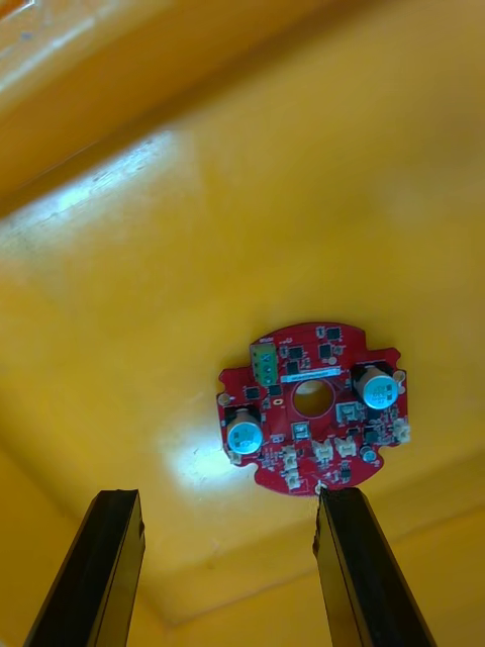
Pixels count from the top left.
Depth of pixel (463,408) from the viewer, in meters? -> About 0.20 m.
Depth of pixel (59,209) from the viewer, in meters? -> About 0.16 m.
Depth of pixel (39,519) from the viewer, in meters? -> About 0.21 m.
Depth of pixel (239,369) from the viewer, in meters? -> About 0.19 m.
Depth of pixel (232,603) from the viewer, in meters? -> About 0.25 m.
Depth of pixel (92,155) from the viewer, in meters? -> About 0.15 m.
